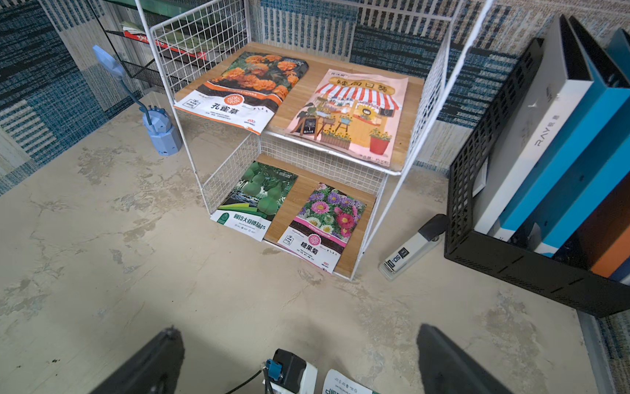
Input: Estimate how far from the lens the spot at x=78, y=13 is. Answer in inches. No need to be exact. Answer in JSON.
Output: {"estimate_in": 23}
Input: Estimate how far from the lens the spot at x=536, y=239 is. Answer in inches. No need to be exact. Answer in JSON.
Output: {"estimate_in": 17}
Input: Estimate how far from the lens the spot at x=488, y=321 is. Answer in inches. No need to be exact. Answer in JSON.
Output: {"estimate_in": 17}
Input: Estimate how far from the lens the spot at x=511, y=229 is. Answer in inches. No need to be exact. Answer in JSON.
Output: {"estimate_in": 17}
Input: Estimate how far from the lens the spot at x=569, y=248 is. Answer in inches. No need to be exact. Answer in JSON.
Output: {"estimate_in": 18}
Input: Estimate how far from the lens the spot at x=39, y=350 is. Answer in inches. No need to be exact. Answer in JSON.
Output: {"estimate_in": 13}
